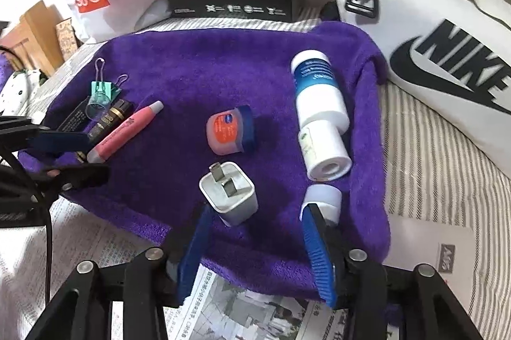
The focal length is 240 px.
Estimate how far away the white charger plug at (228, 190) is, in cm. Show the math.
True size ≈ 3.8 cm
Edge pixels: (210, 166), (249, 217)
Size in the image = √((249 − 210)² + (217 − 166)²) = 64 px
Distance = focal length × true size / size in the image = 240 × 3.8 / 64 = 14.2 cm
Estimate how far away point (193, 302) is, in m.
0.12
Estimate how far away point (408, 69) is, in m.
0.18
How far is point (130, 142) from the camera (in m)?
0.20
